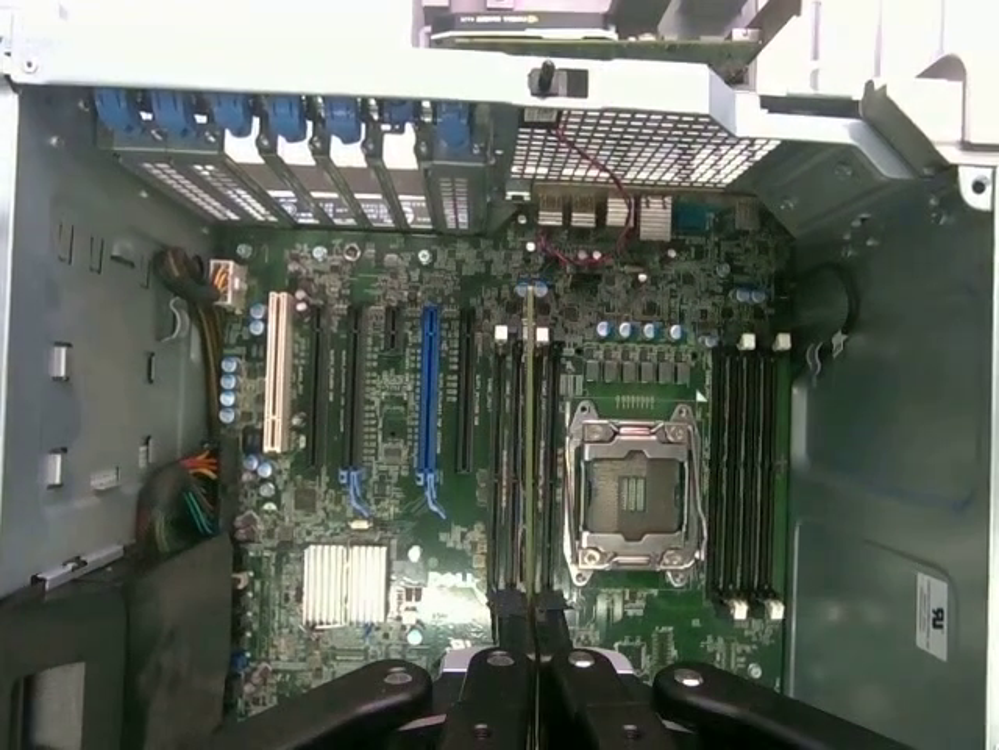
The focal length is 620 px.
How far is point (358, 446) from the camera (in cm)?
33.7
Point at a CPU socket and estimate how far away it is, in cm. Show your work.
Position in the image: (632, 469)
Opposite edges: (634, 421), (634, 569)
Apparent size = 569 − 421 = 148 px
Physical size ≈ 8.3 cm
Depth = focal length × physical size / apparent size = 620 × 8.3 / 148 = 34.8 cm
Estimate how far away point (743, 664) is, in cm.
34.9
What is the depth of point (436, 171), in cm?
24.7
